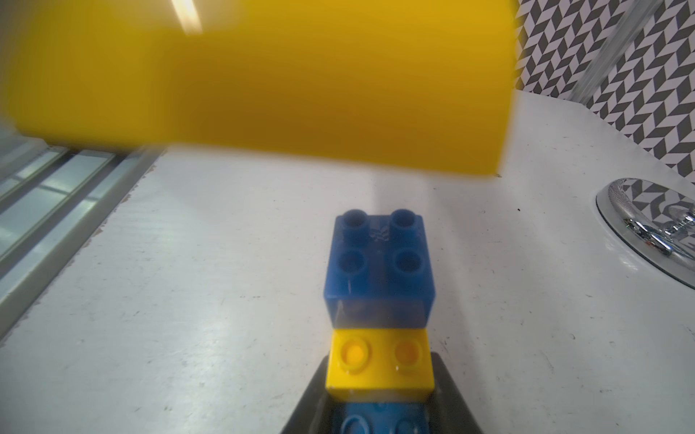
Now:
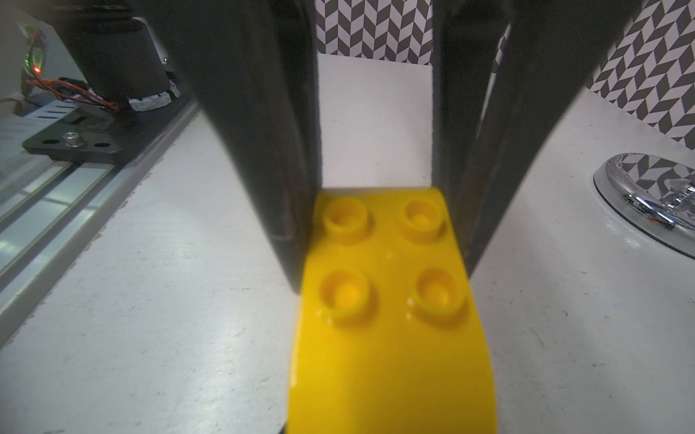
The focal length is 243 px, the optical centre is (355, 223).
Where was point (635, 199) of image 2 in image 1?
[636, 223]
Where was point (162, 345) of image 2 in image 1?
[169, 355]
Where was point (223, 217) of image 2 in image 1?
[232, 218]
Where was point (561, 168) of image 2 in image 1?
[564, 187]
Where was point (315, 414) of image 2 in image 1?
moved
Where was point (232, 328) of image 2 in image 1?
[243, 340]
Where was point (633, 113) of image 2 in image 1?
[630, 136]
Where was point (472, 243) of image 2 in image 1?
moved
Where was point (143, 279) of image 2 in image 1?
[148, 281]
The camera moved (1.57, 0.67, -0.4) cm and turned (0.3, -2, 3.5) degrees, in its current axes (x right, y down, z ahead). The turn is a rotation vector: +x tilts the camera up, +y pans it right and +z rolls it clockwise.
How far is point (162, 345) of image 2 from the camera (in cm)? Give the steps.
Same point in image 1: (169, 355)
Lens distortion: small, but non-square pixels can throw off triangulation
Estimated depth ≈ 11.5 cm
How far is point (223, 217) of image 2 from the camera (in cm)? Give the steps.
Same point in image 1: (232, 218)
Lens distortion: small
Corrected for the turn = (232, 218) rotated by (-0.3, 2, -3.5) degrees = (242, 226)
Disparity in x = 242 - 223 = 19 px
Pixels from centre = 242 - 355 = -113 px
Depth = (focal length · move right - pixels from centre · move ahead) / disparity = (243 · 1.57 - (-113) · (-0.4)) / 19 = (381.51 - 45.2) / 19 = 336.31 / 19 = 17.7 cm
